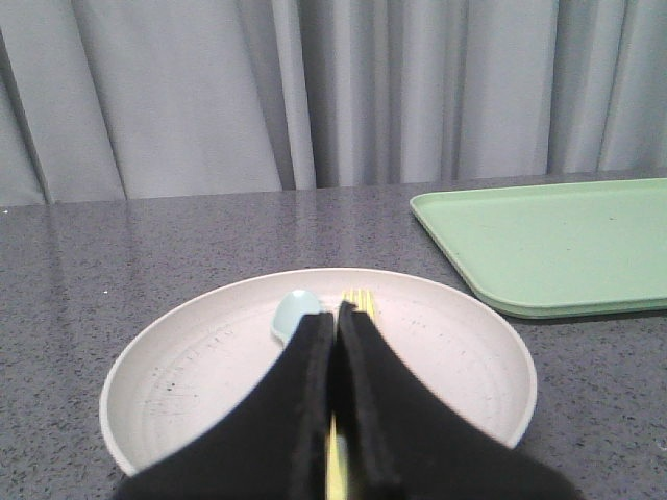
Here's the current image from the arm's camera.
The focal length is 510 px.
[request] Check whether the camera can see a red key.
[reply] No
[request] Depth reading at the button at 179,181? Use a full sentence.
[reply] I don't see any button in this image.
[request] If I'm looking through this camera, how far away is the point at 70,170? Use a full sentence.
[reply] The point at 70,170 has a depth from the camera of 62.6cm.
[request] How far is the point at 491,429 from the point at 335,476? Use a full sentence.
[reply] Measured in 3D, the distance from the point at 491,429 to the point at 335,476 is 12.8cm.
[request] Give a pixel on the plate, and its distance along the optical axis in centimeters.
[reply] 188,354, 29.1cm
